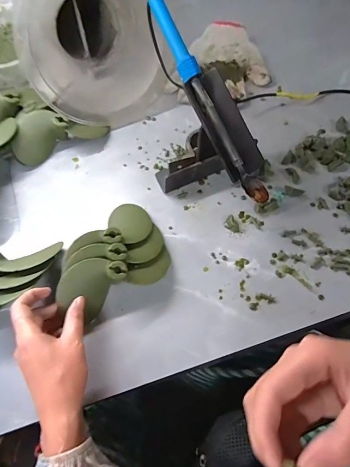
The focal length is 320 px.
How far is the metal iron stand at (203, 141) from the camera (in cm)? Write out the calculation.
Endpoints: (209, 70), (253, 197)
Actual span ~ 17.8 cm
Span in pixels = sqrt((253 - 209)**2 + (197 - 70)**2) = 134 px
Depth = focal length * actual span / span in pixels = 320 * 17.8 / 134 = 42.5 cm
